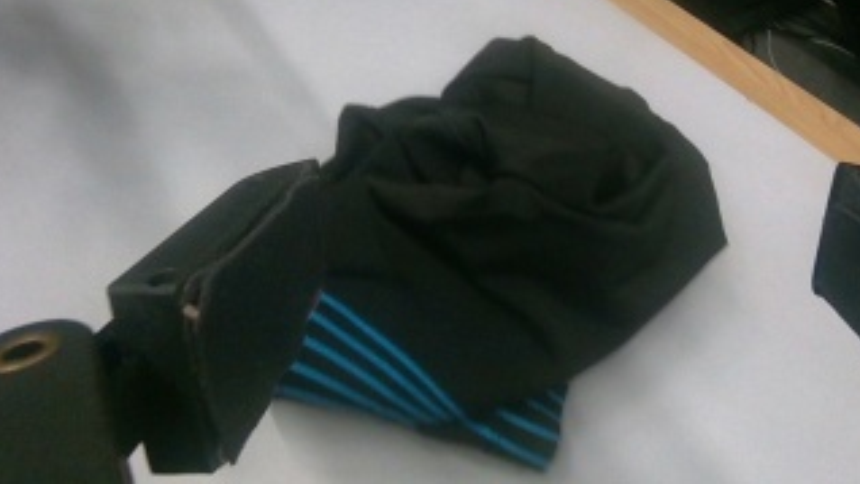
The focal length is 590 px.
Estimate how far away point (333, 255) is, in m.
0.229
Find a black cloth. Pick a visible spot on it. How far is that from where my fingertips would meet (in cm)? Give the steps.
Where the fingertips would meet: pixel (556, 193), depth ≈ 11.2 cm
Black cloth: pixel (520, 220), depth ≈ 22.1 cm
Forward = object depth − fingertip depth = 22.1 − 11.2 = 10.9 cm
Right of the fingertips ≈ -0.5 cm
Down from the fingertips ≈ 1.7 cm
Distance = √(forward² + right² + down²) = √(10.9² + (-0.5)² + 1.7²) = 11.0 cm
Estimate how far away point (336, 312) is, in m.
0.216
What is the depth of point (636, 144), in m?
0.264
